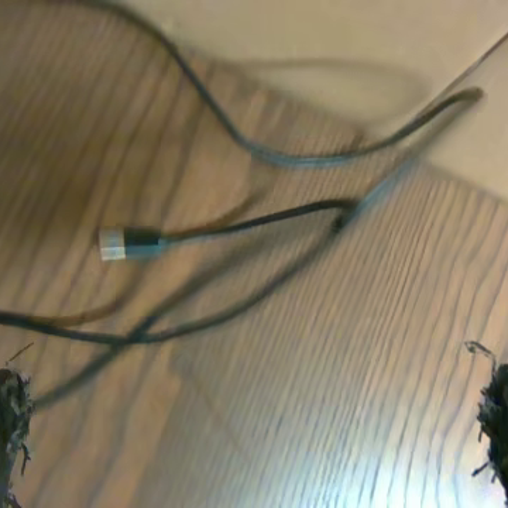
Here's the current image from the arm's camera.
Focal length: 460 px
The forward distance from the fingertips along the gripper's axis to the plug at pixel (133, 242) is 164 mm.
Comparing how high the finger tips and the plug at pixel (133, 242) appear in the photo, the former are lower.
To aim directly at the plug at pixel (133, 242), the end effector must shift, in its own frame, down.
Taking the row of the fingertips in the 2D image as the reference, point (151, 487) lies below it.
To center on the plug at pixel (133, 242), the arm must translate left.
